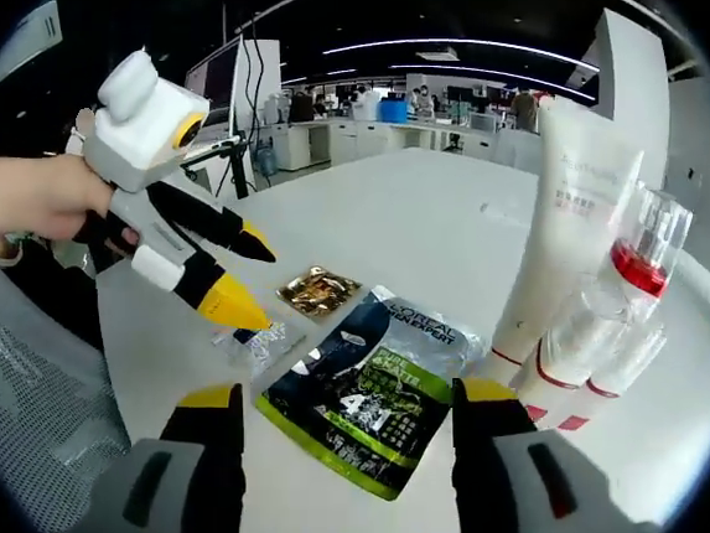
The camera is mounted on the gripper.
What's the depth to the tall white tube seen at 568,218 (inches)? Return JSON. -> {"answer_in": 3.6}
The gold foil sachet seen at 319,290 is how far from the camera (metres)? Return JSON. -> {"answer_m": 0.263}
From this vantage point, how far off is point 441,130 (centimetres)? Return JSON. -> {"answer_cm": 208.8}
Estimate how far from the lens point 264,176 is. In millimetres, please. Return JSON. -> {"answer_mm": 3289}
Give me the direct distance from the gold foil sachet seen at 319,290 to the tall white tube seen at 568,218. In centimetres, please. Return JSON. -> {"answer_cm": 22.5}
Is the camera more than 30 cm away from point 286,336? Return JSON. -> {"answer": false}
